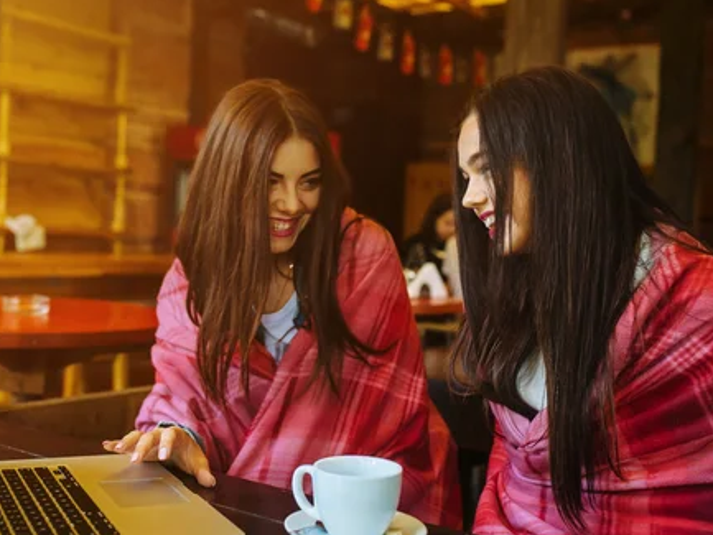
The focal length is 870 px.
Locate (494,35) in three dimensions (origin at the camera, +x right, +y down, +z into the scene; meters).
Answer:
(1.21, -2.04, 7.64)

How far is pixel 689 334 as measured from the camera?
4.09 feet

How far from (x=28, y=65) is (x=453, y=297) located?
10.1 ft

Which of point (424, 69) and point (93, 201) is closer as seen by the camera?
point (93, 201)

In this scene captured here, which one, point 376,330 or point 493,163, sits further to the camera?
point 376,330

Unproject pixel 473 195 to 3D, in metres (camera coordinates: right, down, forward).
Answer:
(0.18, -0.11, 1.34)

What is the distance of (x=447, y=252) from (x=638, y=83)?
3059 millimetres

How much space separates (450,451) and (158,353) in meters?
0.67

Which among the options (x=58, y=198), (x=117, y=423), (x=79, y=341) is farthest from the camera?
(x=58, y=198)

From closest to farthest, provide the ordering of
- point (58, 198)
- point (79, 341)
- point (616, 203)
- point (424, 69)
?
point (616, 203), point (79, 341), point (58, 198), point (424, 69)

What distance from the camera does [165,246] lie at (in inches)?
259

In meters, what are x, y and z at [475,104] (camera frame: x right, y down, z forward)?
(0.18, -0.25, 1.34)

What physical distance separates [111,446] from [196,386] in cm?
43

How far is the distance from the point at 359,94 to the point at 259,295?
7324mm

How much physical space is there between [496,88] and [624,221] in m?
0.27

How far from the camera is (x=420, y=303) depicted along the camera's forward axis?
4.15 meters

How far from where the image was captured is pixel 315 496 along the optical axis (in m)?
0.97

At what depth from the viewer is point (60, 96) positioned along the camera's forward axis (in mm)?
5506

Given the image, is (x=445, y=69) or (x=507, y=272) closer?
(x=507, y=272)

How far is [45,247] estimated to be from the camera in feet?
18.6

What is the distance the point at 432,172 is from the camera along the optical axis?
8.97 m

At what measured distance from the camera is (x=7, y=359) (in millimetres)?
2912

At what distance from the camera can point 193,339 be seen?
5.90 ft
